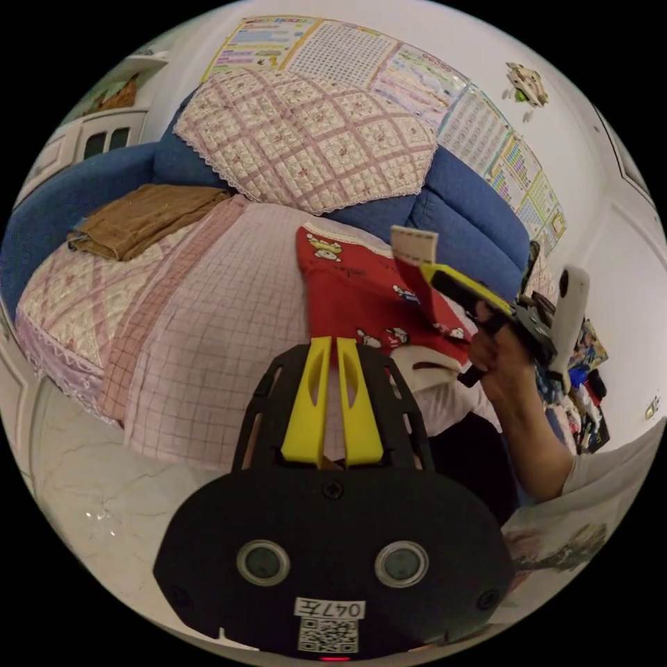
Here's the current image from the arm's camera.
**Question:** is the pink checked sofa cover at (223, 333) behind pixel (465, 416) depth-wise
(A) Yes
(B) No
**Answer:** (B) No

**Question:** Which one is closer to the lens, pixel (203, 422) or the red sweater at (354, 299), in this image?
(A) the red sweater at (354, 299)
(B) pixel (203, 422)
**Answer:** (B) pixel (203, 422)

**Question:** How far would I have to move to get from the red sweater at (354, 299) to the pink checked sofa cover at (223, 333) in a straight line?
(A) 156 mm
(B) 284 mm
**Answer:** (B) 284 mm

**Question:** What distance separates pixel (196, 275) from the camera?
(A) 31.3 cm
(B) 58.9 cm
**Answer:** (A) 31.3 cm

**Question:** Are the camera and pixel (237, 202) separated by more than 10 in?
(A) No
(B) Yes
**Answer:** (B) Yes

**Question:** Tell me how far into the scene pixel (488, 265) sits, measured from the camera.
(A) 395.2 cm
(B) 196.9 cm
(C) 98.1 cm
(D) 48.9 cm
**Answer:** (C) 98.1 cm

